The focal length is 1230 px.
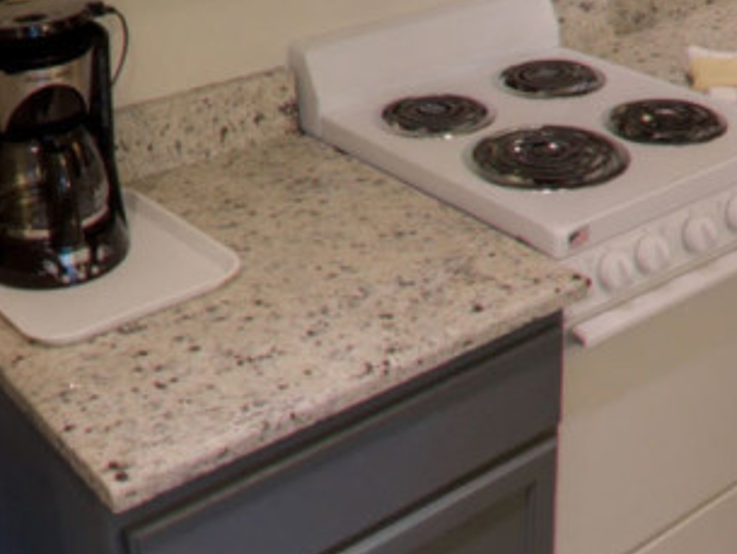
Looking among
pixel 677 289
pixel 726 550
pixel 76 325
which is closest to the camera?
pixel 76 325

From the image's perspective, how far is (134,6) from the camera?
1692mm

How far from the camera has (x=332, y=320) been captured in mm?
1384

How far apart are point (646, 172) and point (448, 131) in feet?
1.01

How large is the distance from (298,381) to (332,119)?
26.1 inches

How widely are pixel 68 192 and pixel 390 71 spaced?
671 mm

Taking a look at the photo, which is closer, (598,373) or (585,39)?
(598,373)

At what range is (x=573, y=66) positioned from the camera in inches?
80.0

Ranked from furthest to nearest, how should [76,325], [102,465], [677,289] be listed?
[677,289], [76,325], [102,465]

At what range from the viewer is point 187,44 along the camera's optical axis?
1.76 meters

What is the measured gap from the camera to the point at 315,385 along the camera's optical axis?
4.16 feet

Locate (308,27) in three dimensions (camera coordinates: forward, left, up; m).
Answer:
(1.88, 0.09, 0.38)

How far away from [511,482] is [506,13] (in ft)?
2.93

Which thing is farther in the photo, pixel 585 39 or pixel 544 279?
pixel 585 39

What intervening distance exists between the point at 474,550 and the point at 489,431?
176 millimetres

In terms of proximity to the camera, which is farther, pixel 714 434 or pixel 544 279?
pixel 714 434

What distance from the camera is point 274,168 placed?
1.79 m

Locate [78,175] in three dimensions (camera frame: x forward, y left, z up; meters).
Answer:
(1.44, 0.33, 0.12)

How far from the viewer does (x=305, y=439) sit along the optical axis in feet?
4.24

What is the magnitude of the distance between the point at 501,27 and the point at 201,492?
1121mm

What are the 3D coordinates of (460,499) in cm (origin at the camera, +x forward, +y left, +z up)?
(147, -11, -26)

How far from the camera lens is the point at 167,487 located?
117cm

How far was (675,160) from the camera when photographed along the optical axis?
1684 millimetres
